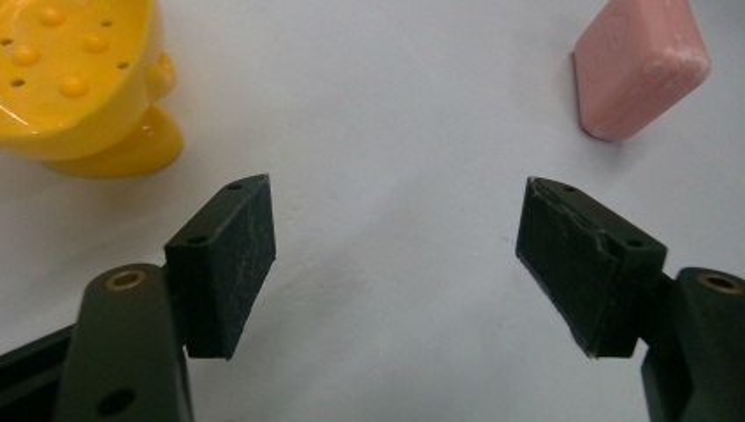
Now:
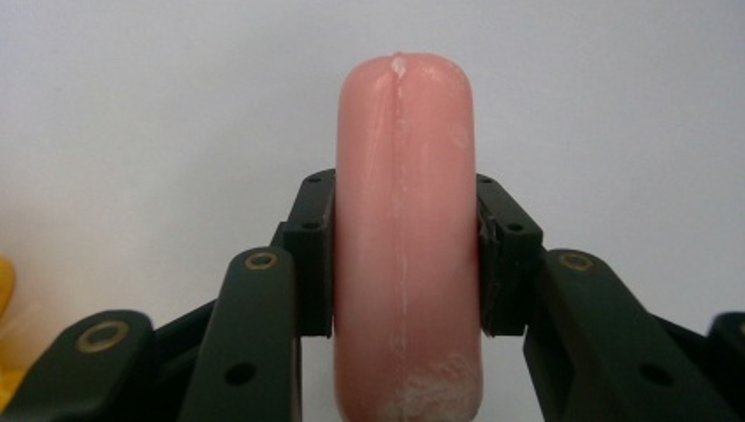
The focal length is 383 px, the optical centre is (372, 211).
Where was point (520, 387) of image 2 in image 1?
hidden
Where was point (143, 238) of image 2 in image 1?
[261, 42]
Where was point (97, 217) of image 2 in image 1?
[221, 20]
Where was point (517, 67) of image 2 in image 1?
[561, 18]
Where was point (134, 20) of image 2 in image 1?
out of view
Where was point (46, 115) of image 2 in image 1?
out of view
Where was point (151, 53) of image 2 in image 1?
out of view
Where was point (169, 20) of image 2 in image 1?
out of view
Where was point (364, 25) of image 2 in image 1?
out of view
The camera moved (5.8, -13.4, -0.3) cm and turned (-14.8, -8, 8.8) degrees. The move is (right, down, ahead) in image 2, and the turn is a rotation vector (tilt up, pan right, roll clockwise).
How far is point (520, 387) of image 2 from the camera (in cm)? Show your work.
Same point in image 1: hidden, so can't triangulate
Depth by eye ≈ 15.9 cm
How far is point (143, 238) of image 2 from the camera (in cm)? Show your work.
Same point in image 1: (261, 42)
Lens distortion: small
With the camera's turn undone = (261, 42) rotated by (14.8, 8, -8.8) degrees = (269, -66)
Shift in y = -66 − 238 = -304 px
Pixels from centre = -66 − 211 = -277 px
Depth = (focal length × move down − pixels from centre × move ahead) / shift = (383 × (-13.4) − (-277) × (-0.3)) / (-304) = (-5132.2 − 83.1) / (-304) = -5215.3 / (-304) = 17.2 cm
